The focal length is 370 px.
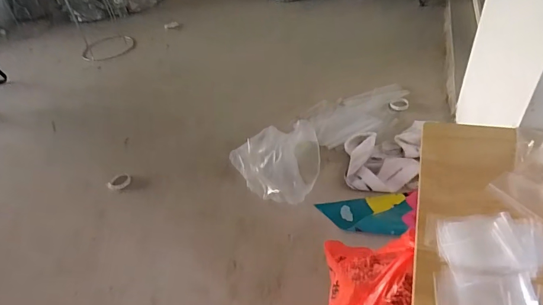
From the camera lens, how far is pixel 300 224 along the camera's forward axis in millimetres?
1297

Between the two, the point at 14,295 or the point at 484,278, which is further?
the point at 14,295

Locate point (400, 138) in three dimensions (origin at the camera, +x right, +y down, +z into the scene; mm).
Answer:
(534, -57, 1515)

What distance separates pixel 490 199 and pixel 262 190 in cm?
87.6

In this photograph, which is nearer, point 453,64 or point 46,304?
point 46,304

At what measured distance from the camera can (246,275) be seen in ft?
3.86

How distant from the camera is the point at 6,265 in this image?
1291 mm

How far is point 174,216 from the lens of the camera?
1362mm

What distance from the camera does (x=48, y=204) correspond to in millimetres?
1440

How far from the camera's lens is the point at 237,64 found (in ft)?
8.35

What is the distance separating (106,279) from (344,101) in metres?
1.31

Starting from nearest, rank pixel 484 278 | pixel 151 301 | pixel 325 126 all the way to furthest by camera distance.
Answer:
pixel 484 278 < pixel 151 301 < pixel 325 126

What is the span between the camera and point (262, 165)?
135.8cm

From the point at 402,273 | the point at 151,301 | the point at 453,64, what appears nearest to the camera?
the point at 402,273

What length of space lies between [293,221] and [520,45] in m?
0.94

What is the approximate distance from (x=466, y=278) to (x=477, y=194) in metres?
0.18

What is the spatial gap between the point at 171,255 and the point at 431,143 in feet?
2.97

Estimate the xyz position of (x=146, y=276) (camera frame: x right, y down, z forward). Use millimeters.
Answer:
(-412, 413, 1222)

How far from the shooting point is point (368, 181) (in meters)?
1.39

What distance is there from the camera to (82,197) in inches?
59.27

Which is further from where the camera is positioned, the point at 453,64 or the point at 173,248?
the point at 453,64

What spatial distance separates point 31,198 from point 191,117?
974 millimetres

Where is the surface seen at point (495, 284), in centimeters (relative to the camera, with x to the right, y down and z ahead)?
(33.0, 19.4, 53.0)
